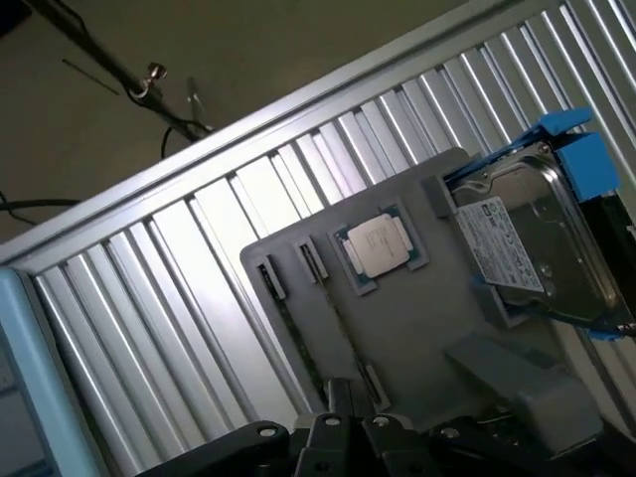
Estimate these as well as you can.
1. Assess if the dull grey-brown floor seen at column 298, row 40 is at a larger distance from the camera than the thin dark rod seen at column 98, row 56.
yes
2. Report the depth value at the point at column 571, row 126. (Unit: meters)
around 0.166 meters
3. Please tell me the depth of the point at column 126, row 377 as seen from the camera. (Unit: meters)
around 0.325 meters
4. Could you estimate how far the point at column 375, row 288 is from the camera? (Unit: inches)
around 12.6 inches
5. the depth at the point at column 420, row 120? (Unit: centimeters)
around 33.3 centimeters
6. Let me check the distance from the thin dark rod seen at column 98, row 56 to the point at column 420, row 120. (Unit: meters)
around 0.334 meters
